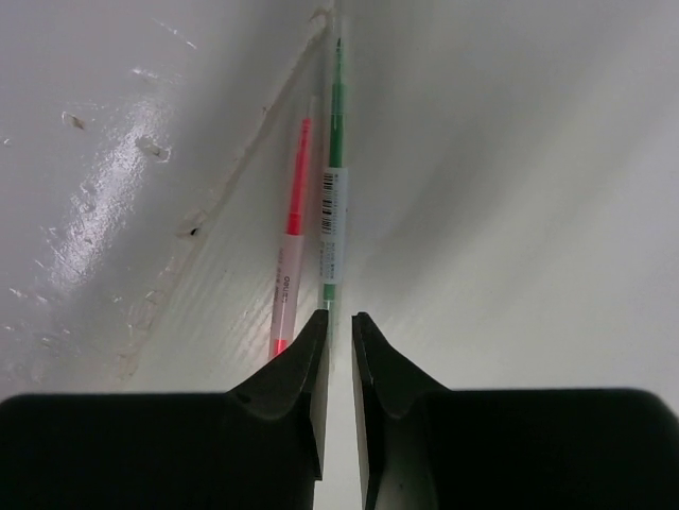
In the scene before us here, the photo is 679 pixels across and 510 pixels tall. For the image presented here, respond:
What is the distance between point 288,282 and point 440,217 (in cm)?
7.0

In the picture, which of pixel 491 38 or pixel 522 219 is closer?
pixel 491 38

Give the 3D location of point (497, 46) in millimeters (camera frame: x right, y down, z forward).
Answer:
(56, -80, 155)

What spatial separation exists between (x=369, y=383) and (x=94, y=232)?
136mm

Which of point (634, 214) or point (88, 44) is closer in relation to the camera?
point (88, 44)

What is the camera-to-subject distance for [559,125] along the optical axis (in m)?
0.166

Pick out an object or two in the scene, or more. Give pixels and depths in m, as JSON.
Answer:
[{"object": "table", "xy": [509, 213], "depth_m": 0.177}, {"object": "green pen", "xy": [335, 202], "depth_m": 0.167}]

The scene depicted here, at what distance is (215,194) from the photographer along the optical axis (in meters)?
0.164

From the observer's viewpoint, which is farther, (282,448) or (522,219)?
(522,219)

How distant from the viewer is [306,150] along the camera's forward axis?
161mm

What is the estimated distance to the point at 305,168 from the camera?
16.3 cm

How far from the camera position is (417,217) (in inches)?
6.88

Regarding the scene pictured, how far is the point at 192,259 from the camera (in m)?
0.173

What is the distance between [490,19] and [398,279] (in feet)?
0.350

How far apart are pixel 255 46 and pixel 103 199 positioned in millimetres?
82

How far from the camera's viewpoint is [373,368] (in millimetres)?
92

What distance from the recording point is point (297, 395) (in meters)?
0.076

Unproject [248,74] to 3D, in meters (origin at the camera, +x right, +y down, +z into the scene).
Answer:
(-0.036, -0.067, 0.150)
